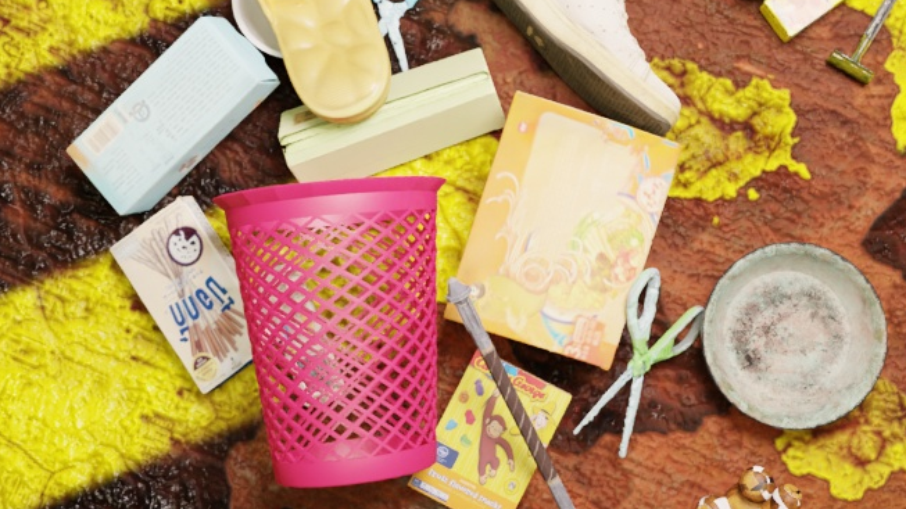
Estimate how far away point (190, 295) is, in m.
1.067
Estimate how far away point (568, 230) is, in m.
1.021
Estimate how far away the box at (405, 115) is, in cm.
108.5
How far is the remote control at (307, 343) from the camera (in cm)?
109.1
